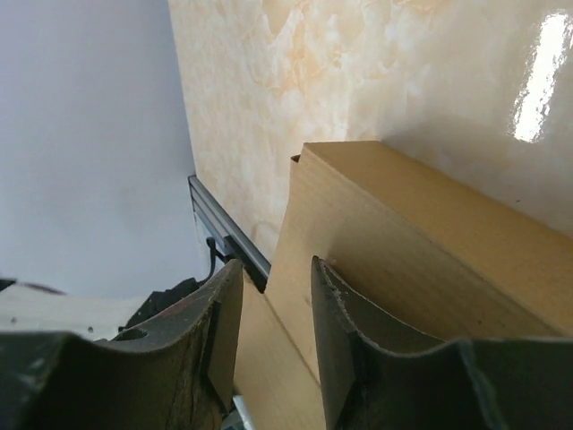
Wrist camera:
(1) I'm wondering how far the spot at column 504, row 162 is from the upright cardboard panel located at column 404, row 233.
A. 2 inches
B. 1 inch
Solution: A
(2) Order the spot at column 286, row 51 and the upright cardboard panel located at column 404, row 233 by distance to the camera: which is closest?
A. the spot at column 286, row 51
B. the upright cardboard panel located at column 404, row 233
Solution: B
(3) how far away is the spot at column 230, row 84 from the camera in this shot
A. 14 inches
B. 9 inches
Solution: A
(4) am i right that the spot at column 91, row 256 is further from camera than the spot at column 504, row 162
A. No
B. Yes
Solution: B
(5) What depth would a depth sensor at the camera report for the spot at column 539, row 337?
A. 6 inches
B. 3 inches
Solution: B
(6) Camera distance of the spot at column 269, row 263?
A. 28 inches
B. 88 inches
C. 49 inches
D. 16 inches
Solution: D
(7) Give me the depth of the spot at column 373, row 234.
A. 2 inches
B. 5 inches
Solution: B
